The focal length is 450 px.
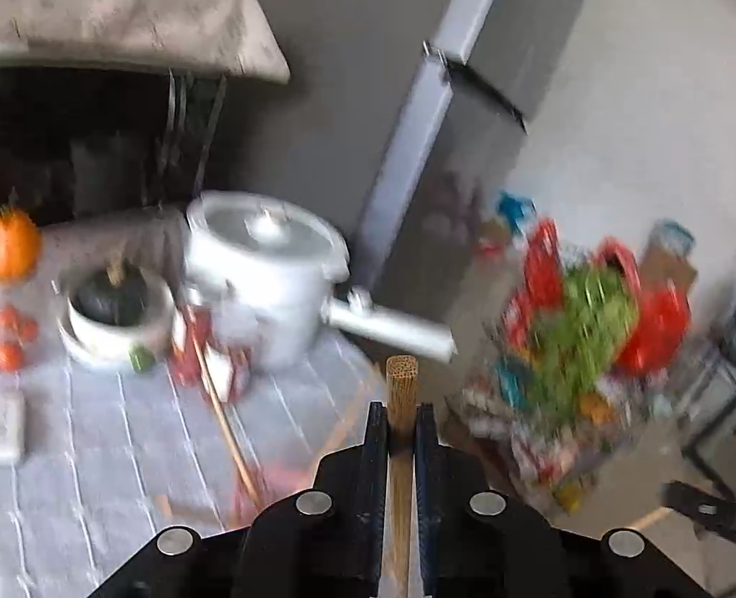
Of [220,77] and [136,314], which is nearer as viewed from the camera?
[136,314]

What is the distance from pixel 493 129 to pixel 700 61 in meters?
2.302

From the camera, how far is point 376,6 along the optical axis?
0.678 meters

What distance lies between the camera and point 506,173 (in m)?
1.343

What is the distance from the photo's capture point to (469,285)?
214.3 centimetres

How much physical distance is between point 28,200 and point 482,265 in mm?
2331

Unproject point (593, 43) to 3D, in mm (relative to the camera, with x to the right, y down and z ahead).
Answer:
(1418, -1674, 2273)

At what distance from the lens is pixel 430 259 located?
3.511 ft

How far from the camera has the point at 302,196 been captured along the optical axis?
847mm

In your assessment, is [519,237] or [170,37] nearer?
[170,37]

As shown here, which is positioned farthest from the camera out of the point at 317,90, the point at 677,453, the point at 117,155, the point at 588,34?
the point at 588,34

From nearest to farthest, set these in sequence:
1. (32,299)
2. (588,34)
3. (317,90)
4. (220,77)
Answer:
(32,299) < (220,77) < (317,90) < (588,34)

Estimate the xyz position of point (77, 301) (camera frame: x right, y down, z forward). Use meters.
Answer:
(-0.372, 0.001, 0.482)

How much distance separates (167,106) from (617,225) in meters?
2.696

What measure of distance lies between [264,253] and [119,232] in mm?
319

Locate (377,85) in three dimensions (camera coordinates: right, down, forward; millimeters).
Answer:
(12, -373, 718)

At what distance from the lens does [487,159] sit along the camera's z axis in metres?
1.067

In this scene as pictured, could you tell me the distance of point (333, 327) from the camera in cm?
78.6

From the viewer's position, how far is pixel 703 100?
200.3 centimetres

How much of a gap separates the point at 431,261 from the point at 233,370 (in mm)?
687

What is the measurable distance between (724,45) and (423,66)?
106.90 inches

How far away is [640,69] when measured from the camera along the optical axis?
2161 mm

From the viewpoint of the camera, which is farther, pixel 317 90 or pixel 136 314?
pixel 317 90
